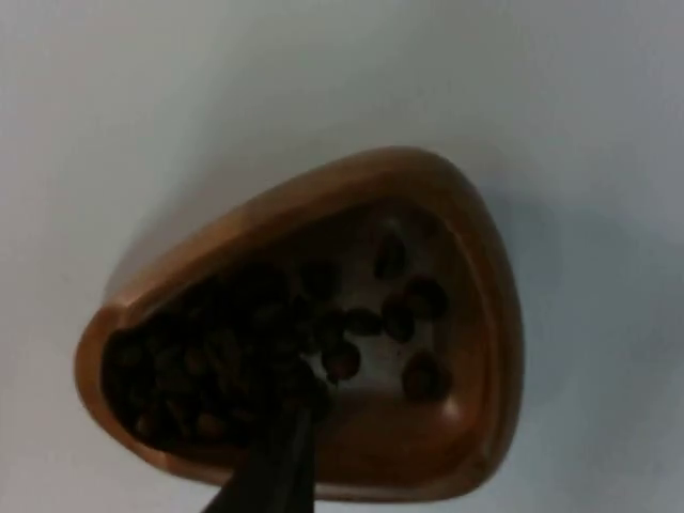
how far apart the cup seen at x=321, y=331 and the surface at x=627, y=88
8.6 cm or so.

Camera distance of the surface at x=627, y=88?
About 14.3 cm.

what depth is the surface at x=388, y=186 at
Depth: 12.1 cm.

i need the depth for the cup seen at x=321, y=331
Looks like 14.6 cm.

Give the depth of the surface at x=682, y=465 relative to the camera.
It's about 15.9 cm away.

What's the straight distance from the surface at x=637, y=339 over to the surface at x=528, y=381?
Just about 2.7 cm.

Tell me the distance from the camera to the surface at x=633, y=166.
Roughly 14.6 cm.

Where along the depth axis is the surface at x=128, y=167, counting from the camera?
Approximately 14.5 cm.

